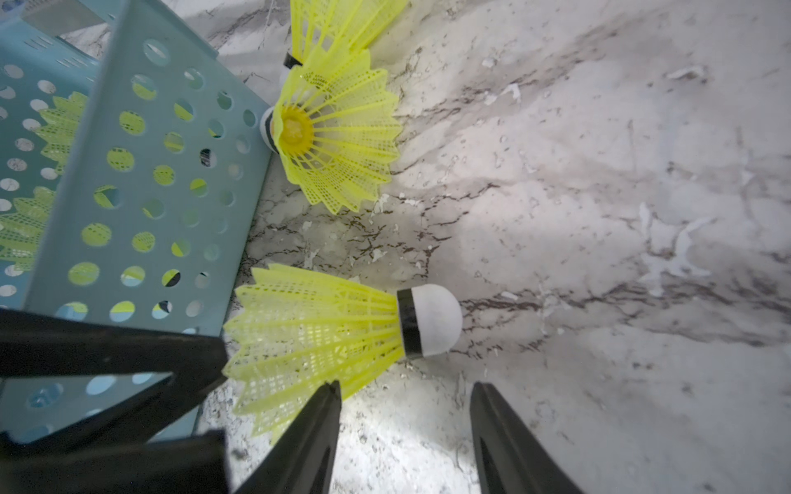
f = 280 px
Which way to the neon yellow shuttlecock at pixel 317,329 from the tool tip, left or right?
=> Left.
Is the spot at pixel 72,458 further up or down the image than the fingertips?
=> Down.
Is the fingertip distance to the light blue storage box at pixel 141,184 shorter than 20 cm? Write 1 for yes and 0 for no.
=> 1
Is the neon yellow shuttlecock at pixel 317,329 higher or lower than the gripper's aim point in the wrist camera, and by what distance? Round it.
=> Up: 2 cm.
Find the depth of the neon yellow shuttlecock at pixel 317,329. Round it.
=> Roughly 10 cm.
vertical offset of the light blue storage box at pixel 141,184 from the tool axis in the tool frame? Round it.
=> Up: 6 cm.
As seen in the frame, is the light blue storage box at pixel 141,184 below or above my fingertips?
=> Above.
